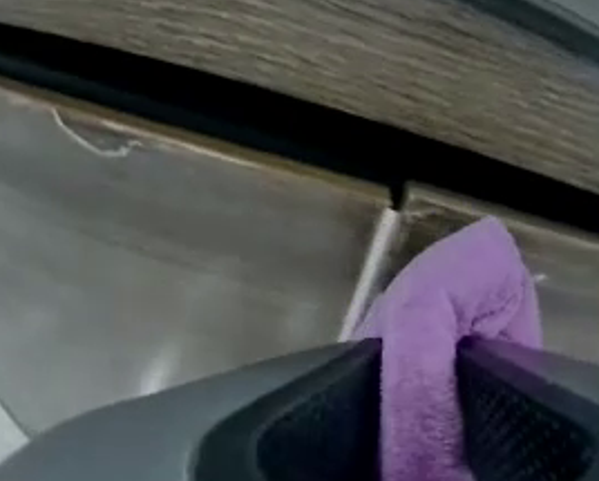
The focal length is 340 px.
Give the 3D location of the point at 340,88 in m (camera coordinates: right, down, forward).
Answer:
(0.011, -0.048, 0.100)

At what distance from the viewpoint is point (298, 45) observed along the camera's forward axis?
0.313 feet

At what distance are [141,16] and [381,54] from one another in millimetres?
82

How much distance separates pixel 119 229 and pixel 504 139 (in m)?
0.168

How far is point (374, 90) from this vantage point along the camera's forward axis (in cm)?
9.8

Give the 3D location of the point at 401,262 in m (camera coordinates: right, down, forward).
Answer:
(0.042, 0.010, 0.141)

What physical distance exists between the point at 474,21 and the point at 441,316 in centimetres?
9.0

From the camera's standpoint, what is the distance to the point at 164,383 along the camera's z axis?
0.202 meters

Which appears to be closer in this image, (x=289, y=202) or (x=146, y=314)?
(x=289, y=202)

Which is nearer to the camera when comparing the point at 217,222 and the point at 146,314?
the point at 217,222

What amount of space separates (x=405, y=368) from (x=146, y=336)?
0.508ft

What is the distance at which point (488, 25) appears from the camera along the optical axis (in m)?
0.077

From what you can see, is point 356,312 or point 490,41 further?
point 356,312

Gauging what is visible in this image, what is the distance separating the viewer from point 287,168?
0.415 ft

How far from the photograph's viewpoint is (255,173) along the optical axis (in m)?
0.129

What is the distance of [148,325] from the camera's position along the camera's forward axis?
19.5 centimetres

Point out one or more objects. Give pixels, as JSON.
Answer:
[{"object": "cloth", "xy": [450, 437]}]

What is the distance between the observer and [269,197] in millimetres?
134
